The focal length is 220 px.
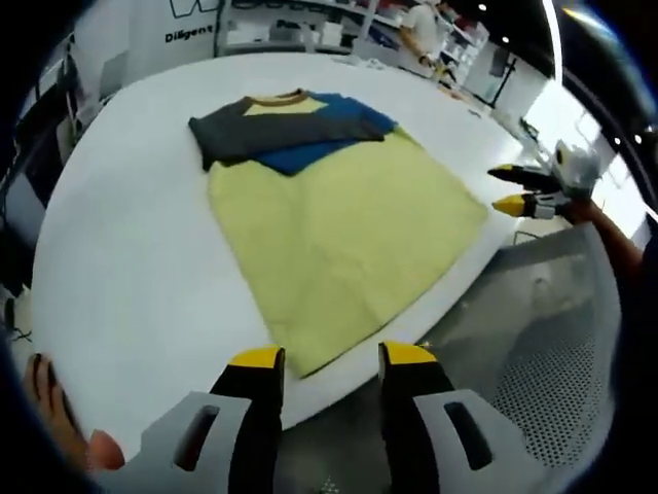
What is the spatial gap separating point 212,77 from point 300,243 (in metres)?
0.622

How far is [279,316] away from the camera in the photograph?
15.6 cm

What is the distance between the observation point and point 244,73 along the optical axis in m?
0.450

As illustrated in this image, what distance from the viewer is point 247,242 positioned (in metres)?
0.182

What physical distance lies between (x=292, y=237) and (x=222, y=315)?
91mm

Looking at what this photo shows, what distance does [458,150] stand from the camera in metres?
0.423

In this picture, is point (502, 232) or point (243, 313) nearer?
point (243, 313)

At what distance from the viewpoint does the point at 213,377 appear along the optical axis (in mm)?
119

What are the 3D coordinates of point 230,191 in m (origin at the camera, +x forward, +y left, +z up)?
(0.205, 0.107, 0.057)

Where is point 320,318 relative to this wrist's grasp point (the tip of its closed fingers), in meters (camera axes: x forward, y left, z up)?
(0.038, 0.008, -0.004)

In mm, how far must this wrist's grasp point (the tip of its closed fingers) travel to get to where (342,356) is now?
43

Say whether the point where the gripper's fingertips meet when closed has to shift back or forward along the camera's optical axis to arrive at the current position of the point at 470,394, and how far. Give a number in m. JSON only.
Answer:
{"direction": "back", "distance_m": 0.070}

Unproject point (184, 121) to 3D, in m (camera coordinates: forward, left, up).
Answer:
(0.266, 0.259, 0.216)

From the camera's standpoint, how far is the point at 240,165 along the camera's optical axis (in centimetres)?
22.7

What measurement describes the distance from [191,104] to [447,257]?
1.724 ft

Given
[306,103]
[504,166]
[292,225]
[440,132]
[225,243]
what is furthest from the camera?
[440,132]

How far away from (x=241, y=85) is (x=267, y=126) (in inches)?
10.30

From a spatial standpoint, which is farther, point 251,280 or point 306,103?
point 306,103

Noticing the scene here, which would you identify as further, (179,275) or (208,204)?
(208,204)

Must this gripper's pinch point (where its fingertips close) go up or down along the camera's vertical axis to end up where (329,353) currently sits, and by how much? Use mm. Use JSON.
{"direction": "down", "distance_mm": 29}

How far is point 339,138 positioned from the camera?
0.297 meters

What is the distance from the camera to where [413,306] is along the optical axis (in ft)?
0.614

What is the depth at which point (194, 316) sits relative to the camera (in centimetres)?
13.8

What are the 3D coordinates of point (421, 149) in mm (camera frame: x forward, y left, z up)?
(357, -162, 181)

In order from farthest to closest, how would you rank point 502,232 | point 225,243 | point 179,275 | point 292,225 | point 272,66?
point 272,66 > point 502,232 > point 292,225 > point 225,243 > point 179,275

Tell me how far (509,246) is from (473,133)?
57.4 centimetres

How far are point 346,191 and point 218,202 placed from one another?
0.140 metres
